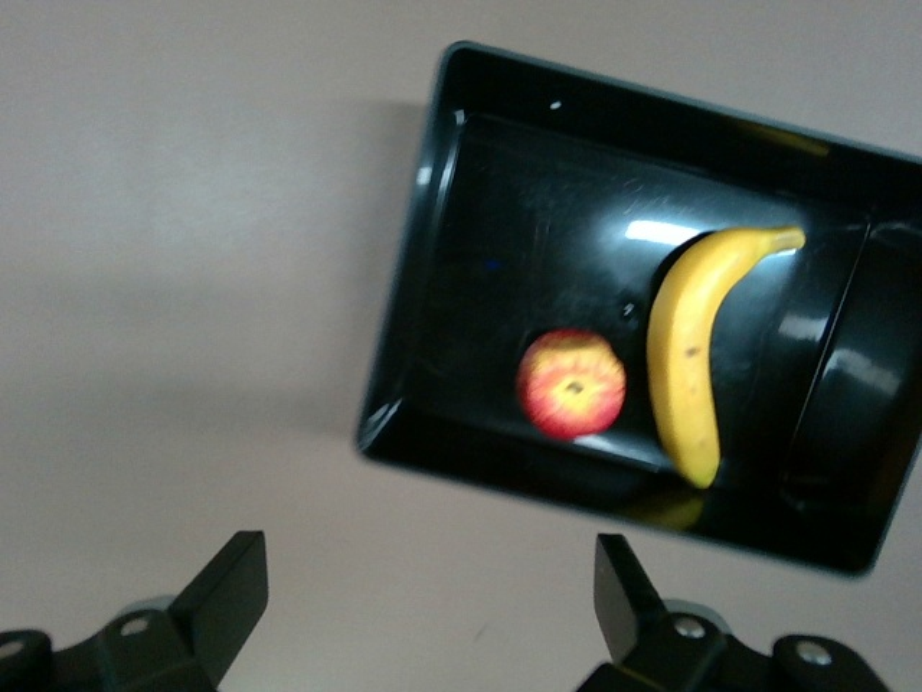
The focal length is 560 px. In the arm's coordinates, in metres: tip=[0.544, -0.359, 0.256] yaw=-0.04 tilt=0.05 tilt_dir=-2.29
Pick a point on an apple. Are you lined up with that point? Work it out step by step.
Apple: at (571, 374)
Where the gripper would land: (462, 390)
Gap right in the picture ≈ 0.071 m
Gap up in the picture ≈ 0.024 m
Picture right, in the arm's axes = (cos(yaw), sin(yaw)) = (cos(-0.04), sin(-0.04)) = (0.999, -0.040)
Picture up, in the arm's axes = (-sin(yaw), cos(yaw)) = (0.040, 0.999)
Move = gap right × picture right + gap up × picture up = 0.071 × (0.999, -0.040) + 0.024 × (0.040, 0.999) = (0.072, 0.021) m
Goal = tip + move = (0.544, -0.359) + (0.072, 0.021) = (0.616, -0.338) m
Length of the move = √(0.072² + 0.021²) = 0.075 m
Lined up (within 0.02 m)? 0.075 ≥ 0.02, so no
